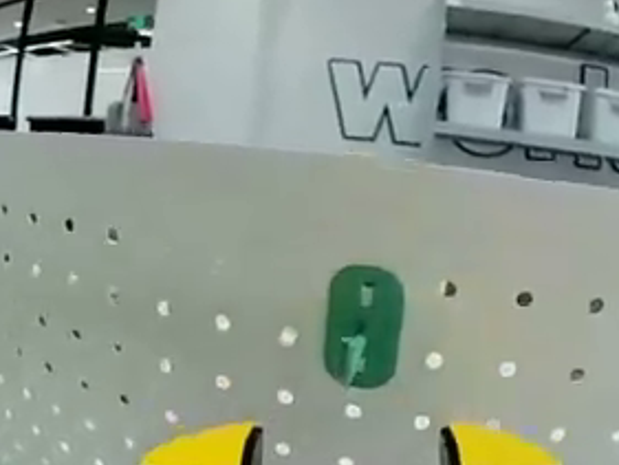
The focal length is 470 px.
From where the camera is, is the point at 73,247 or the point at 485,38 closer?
the point at 73,247

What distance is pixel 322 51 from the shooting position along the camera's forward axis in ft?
8.269

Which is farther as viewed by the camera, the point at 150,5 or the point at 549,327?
the point at 150,5

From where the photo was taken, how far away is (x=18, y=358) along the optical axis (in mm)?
213

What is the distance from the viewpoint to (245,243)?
6.33 inches

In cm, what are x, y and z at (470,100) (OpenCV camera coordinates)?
(68.3, -56.6, 185.2)

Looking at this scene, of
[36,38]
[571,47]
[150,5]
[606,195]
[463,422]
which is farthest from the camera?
[36,38]

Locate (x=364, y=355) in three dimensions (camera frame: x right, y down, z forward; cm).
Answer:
(1.8, 4.2, 15.5)

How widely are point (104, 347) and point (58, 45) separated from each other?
4.355m

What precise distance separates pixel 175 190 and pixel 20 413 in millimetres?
184

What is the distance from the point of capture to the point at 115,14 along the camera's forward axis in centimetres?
333.1

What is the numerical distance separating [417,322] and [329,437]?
0.059 metres

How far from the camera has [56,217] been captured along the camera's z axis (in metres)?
0.186

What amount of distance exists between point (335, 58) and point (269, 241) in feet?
8.379

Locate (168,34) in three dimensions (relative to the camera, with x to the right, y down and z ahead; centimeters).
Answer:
(-84.3, -114.2, 246.0)

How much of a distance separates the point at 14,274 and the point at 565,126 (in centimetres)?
203.6

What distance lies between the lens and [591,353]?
0.440 feet

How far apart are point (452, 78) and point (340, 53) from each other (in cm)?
85.6

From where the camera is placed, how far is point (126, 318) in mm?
183

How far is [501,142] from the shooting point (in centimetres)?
185.4

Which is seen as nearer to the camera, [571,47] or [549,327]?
[549,327]

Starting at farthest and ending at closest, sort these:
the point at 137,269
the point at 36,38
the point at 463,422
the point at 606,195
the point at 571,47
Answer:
the point at 36,38, the point at 571,47, the point at 137,269, the point at 463,422, the point at 606,195

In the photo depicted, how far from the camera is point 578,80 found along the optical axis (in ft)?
7.142
